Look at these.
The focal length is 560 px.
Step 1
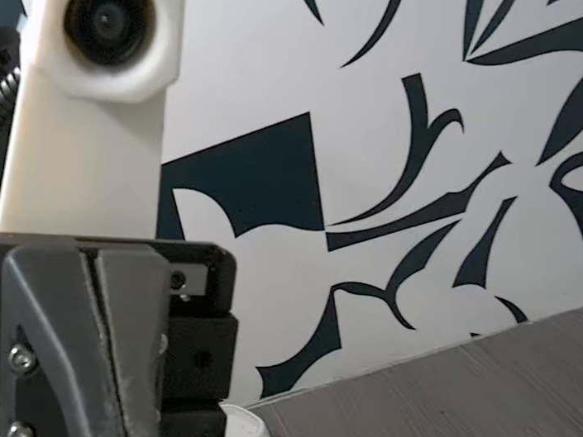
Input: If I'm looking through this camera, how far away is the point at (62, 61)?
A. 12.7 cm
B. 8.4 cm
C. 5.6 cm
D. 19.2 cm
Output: A
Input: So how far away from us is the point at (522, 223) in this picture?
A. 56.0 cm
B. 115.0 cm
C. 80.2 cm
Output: C
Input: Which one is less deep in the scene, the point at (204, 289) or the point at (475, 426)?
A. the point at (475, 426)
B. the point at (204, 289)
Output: B
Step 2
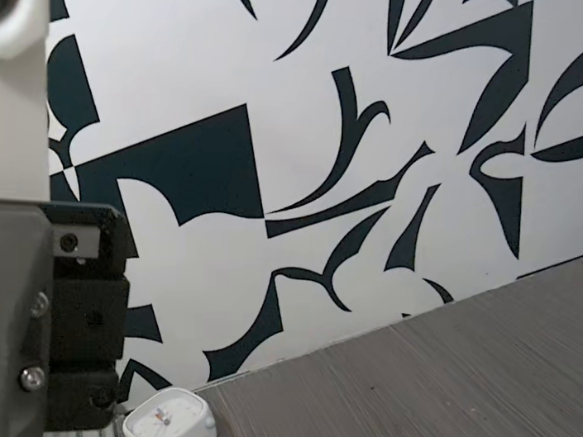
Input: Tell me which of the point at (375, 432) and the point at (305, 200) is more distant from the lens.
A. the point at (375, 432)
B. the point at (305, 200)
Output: B
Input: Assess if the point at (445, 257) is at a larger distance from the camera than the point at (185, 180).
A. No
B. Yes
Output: B
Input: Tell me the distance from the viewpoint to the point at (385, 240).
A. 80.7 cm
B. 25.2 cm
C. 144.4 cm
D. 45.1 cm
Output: A
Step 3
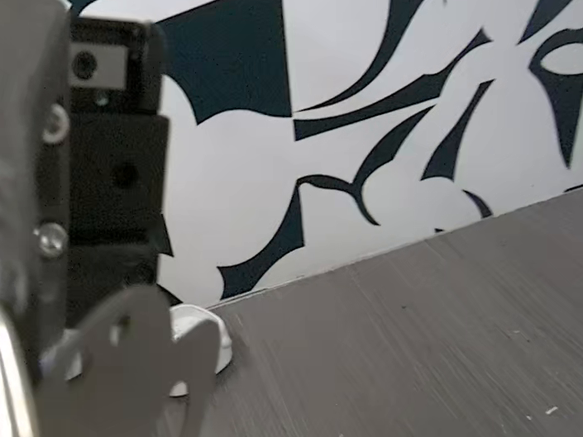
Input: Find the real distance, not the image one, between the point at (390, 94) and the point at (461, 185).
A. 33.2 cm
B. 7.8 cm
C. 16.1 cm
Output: C
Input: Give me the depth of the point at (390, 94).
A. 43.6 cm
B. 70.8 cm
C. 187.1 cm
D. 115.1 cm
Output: B
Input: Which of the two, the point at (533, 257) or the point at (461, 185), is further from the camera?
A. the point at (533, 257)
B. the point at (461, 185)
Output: B
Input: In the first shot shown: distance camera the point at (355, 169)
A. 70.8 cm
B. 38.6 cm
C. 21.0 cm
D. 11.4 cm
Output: A
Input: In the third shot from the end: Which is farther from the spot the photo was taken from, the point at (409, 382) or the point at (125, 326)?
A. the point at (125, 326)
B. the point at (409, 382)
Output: B
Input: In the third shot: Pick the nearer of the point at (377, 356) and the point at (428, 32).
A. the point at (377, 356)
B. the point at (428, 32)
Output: A
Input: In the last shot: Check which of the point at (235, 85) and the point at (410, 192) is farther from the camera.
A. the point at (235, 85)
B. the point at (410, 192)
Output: B
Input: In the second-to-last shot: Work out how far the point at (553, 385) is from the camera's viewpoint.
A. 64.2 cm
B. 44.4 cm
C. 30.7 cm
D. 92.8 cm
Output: A
